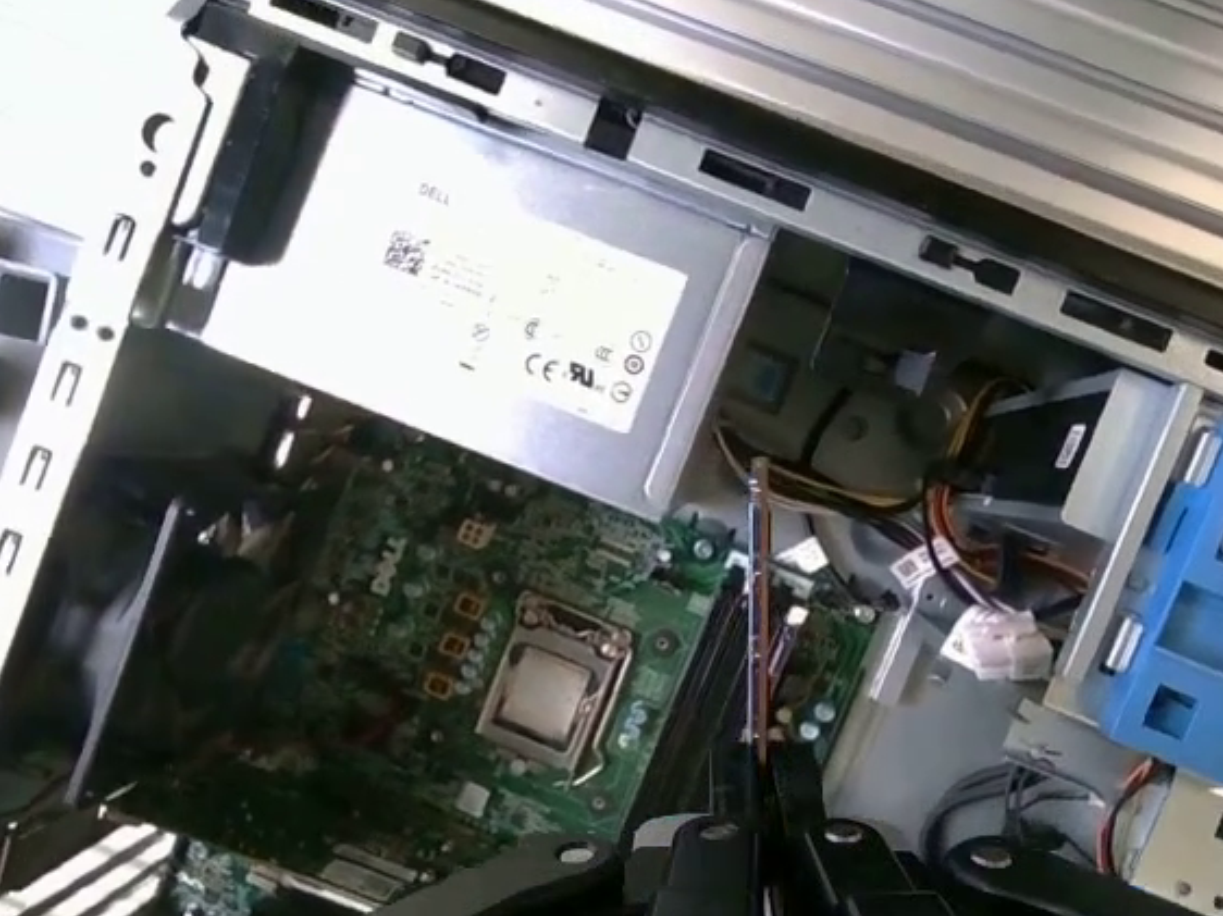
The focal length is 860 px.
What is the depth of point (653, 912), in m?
0.092
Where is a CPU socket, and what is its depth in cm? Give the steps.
Location: (564, 666)
Endpoints: (524, 755), (582, 611)
Apparent span = sqrt((582 - 524)^2 + (755 - 611)^2) = 155 px
Actual span: about 6.6 cm
Distance = focal length * actual span / apparent span = 860 * 6.6 / 155 = 36.6 cm
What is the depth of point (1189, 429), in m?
0.205
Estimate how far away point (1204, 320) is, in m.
0.196
